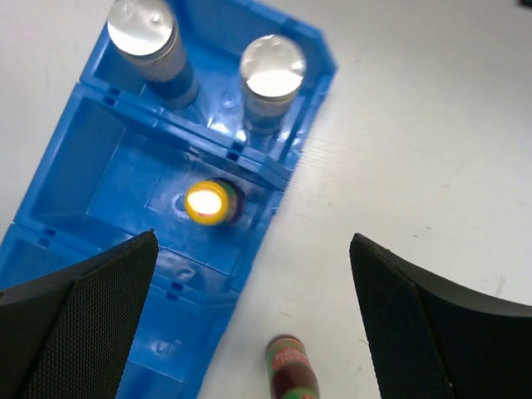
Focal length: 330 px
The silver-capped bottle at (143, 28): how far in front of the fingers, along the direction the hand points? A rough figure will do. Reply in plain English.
22 cm or so.
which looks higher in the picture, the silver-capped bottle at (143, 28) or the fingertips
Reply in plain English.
In the picture, the silver-capped bottle at (143, 28) appears higher than the fingertips.
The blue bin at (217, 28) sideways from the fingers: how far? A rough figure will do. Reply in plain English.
From here, 6 cm to the left.
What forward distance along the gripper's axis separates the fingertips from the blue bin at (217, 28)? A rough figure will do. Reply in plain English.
The blue bin at (217, 28) is 33 cm ahead.
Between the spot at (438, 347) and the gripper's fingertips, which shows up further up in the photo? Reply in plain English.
In the photo, the gripper's fingertips appear further up.
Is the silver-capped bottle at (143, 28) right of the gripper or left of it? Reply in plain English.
Should be left.
